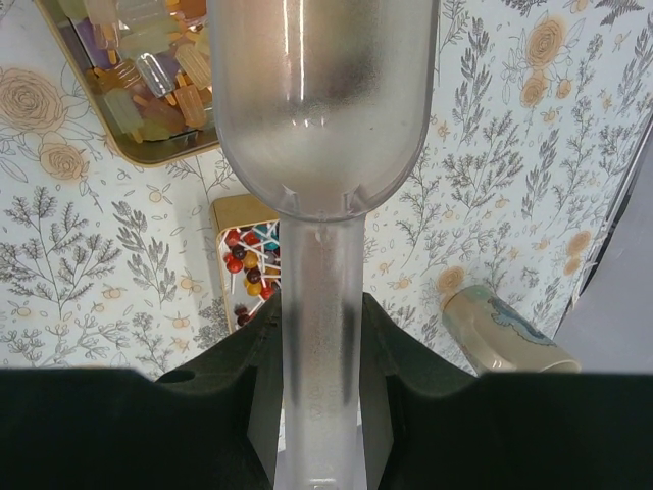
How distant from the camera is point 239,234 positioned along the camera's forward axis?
342 millimetres

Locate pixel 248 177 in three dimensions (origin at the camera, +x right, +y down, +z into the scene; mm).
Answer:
(-21, -19, 108)

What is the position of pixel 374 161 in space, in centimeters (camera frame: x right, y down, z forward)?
(1.3, -2.3, 10.6)

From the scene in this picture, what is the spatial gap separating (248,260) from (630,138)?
45.9 centimetres

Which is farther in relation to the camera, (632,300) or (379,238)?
(632,300)

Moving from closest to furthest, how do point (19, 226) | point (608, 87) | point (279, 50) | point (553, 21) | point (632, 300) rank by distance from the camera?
point (279, 50) < point (19, 226) < point (553, 21) < point (608, 87) < point (632, 300)

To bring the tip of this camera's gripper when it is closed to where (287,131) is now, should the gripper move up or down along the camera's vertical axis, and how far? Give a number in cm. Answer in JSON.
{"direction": "up", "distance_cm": 4.9}

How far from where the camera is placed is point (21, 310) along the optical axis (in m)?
0.326

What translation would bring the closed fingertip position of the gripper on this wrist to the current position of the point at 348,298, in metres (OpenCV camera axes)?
(0.008, -0.005, -0.031)

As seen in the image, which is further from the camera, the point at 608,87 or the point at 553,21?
the point at 608,87

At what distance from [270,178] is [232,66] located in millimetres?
29

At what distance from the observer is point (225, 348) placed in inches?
3.58

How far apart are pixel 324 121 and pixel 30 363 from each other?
391mm

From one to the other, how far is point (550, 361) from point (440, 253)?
0.509ft

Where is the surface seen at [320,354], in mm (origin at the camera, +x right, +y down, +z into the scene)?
(-2, 31, 119)

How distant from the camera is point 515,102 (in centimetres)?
38.2

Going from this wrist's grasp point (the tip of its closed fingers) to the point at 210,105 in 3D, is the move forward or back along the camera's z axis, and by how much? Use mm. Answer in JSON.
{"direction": "forward", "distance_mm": 127}

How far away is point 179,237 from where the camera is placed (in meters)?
0.338

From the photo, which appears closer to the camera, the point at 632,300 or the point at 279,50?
the point at 279,50

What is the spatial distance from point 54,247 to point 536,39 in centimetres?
44.1

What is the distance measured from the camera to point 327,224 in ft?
0.357

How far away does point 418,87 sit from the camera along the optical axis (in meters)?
0.105

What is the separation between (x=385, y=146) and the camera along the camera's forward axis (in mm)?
105

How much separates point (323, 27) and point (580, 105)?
42.4 cm

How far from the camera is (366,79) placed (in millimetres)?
98

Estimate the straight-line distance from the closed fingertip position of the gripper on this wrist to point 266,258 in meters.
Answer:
0.211

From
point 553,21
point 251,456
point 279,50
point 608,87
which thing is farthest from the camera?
point 608,87
